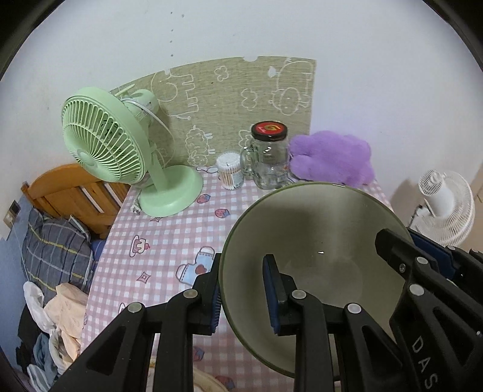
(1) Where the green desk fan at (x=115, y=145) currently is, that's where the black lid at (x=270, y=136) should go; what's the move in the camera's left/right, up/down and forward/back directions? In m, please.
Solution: Left by 0.229 meters, down by 0.043 meters, back by 0.114 meters.
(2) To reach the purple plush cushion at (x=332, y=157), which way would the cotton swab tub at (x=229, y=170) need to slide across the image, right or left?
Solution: Right.
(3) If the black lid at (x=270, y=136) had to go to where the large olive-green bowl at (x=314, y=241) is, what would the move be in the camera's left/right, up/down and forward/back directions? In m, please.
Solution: Right by 0.005 meters, down by 0.159 meters, back by 0.184 meters.
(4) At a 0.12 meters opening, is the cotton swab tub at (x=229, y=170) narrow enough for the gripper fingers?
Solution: Yes.
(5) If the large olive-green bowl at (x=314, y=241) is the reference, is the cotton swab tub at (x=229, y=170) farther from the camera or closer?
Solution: Farther.
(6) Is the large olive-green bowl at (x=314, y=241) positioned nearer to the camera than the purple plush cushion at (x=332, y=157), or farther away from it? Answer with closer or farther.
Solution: Closer.
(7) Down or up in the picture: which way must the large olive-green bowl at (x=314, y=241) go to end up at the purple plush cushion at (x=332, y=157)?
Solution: Up.
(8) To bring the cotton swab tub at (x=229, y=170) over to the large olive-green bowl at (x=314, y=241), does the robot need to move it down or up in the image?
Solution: Down.
